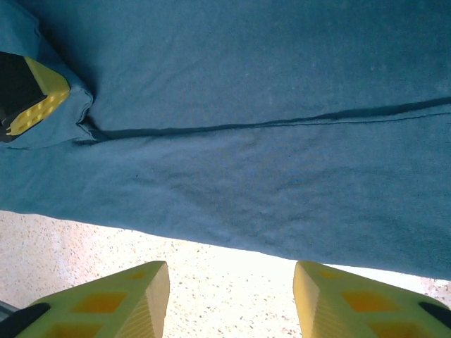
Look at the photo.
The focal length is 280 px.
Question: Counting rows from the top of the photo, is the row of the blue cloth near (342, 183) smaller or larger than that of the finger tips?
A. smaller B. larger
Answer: A.

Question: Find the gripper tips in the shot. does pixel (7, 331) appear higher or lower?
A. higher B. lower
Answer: B.

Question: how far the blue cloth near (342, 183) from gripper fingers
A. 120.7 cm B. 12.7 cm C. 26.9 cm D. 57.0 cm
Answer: B.

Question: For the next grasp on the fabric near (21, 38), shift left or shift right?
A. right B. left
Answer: B.

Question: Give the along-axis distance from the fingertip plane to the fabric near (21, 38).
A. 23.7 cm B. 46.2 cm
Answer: A.

